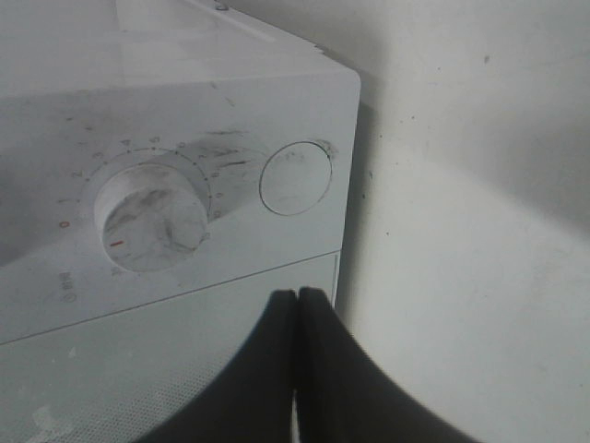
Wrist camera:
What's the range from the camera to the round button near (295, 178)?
Approximately 20.0 centimeters
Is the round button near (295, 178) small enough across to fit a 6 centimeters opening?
Yes
